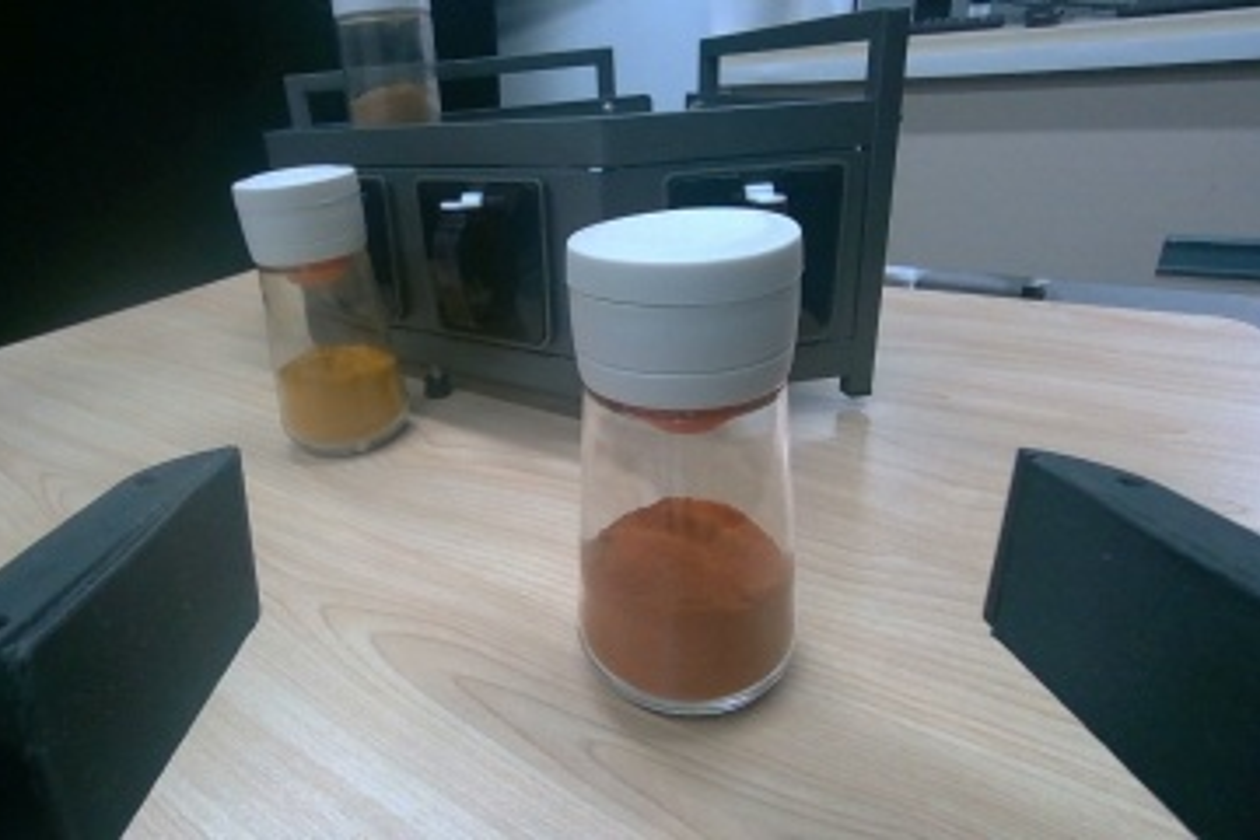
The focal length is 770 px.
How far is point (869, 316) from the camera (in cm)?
40.8
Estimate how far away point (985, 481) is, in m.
0.354
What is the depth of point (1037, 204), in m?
1.454
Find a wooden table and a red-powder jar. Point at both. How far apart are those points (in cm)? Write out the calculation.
Wooden table: pixel (390, 684), depth ≈ 26.9 cm
Red-powder jar: pixel (687, 463), depth ≈ 20.7 cm
Gap across the image ≈ 12.4 cm
Depth gap = 26.9 - 20.7 = 6.2 cm
Total distance = √(gap across the image² + depth gap²) = √(12.4² + 6.2²) = 13.9 cm
